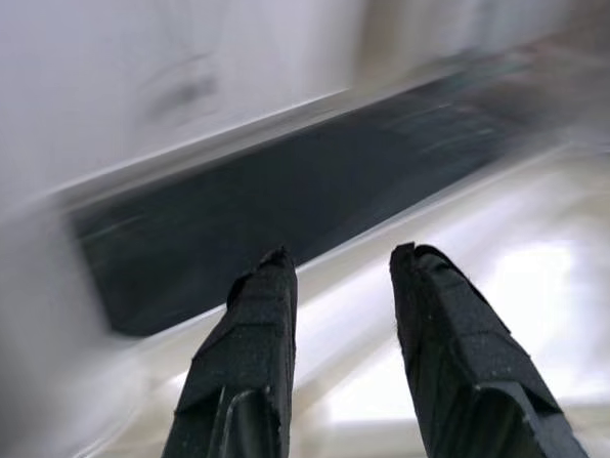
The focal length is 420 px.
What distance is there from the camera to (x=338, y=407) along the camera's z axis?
19.7 cm

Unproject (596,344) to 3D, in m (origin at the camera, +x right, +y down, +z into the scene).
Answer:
(0.167, 0.066, 0.237)

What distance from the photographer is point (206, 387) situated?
2.39 inches

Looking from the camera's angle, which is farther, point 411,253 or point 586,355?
point 586,355

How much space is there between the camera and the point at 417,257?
0.290ft

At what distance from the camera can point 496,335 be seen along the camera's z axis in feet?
0.215

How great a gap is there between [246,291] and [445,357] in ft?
0.120

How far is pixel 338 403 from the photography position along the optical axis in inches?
7.82

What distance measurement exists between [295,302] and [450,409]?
0.122 ft

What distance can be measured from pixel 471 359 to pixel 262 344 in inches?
1.24

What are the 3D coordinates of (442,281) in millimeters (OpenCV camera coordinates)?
(26, 10, 77)

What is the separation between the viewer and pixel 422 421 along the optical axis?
3.09 inches

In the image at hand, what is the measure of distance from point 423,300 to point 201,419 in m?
0.044

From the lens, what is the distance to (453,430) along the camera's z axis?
64mm

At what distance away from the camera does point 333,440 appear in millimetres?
186

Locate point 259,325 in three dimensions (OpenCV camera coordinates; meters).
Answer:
(-0.008, 0.016, 0.069)

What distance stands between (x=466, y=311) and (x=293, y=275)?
0.123ft

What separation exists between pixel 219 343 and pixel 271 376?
1.1 cm

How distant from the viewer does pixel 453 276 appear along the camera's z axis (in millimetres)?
79
